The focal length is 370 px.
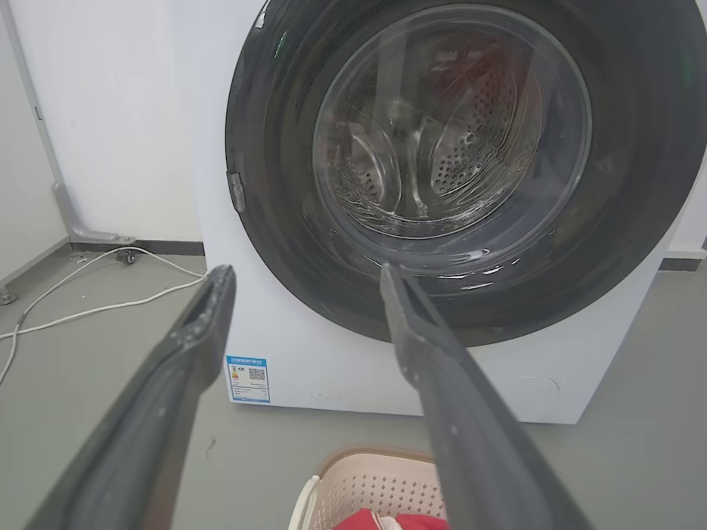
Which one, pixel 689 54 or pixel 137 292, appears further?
pixel 137 292

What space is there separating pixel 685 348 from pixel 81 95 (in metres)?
1.63

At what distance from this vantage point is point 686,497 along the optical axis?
0.60 m

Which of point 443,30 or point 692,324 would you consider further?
point 692,324

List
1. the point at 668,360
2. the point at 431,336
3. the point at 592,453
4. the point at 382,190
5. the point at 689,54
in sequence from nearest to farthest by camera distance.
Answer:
the point at 431,336, the point at 689,54, the point at 382,190, the point at 592,453, the point at 668,360

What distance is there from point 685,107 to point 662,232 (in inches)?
5.22

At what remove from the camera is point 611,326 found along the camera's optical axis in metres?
0.57

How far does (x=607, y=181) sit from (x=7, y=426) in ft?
3.40

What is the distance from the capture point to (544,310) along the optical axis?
1.609 feet

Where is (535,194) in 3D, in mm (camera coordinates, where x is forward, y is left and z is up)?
(477, -224, 88)

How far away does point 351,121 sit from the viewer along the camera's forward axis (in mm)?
454

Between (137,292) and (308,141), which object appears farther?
(137,292)

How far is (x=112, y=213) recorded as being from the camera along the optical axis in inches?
43.62

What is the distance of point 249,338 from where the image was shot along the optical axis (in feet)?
1.94

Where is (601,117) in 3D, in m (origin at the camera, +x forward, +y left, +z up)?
(0.394, -0.255, 0.152)

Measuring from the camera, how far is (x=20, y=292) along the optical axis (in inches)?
38.72

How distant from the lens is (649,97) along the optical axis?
368 mm

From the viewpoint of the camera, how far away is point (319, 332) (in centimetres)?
58.0

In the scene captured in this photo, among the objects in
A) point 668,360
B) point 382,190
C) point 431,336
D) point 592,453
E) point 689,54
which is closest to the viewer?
point 431,336

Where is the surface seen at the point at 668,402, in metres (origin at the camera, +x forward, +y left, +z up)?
(0.766, -0.614, -0.270)

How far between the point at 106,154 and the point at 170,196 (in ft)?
0.69

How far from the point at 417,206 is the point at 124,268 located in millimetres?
1024

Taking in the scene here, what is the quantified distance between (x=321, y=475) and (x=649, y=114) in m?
0.52
